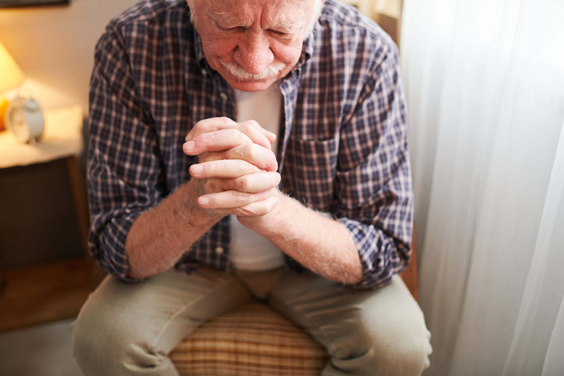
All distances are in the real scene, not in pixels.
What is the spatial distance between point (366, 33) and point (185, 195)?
0.61m

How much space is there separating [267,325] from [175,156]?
20.0 inches

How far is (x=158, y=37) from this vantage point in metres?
1.05

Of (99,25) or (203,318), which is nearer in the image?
(203,318)

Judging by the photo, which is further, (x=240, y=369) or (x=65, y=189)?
(x=65, y=189)

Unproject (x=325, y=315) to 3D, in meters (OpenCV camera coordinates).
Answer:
(0.11, 0.32, 1.06)

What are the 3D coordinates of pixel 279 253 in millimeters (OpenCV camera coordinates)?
(-7, 182, 1170)

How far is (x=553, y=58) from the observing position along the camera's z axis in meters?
0.82

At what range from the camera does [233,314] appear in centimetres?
117

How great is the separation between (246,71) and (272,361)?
706 millimetres

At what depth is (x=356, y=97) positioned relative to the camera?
103 cm

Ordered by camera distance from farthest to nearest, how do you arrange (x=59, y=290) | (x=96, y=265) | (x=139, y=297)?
(x=59, y=290)
(x=96, y=265)
(x=139, y=297)

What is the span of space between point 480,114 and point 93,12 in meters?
1.73

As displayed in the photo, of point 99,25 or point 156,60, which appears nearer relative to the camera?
point 156,60

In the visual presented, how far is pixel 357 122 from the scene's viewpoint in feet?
3.42

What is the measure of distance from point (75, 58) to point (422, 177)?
1670 mm

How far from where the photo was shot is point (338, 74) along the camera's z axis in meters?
1.03

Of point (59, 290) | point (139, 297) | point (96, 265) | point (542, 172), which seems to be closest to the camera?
point (542, 172)

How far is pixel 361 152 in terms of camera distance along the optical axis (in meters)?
1.05

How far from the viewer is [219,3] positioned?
75 centimetres

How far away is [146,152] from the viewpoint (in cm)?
104

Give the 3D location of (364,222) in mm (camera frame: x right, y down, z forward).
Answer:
(205, 86, 1046)

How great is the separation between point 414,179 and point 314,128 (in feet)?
1.83
